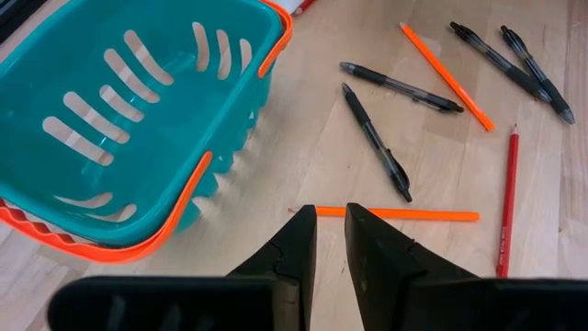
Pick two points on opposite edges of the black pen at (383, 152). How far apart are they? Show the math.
Physical size ≈ 13.6 cm
Edges: (342, 87), (412, 198)
Size in the image = √((412 - 342)² + (198 - 87)²) = 131 px
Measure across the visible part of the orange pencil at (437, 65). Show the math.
Physical size ≈ 16.6 cm
Edges: (401, 23), (493, 130)
Size in the image = √((493 - 401)² + (130 - 23)²) = 141 px
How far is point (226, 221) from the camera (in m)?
0.27
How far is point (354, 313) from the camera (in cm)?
23.9
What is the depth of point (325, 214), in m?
0.27
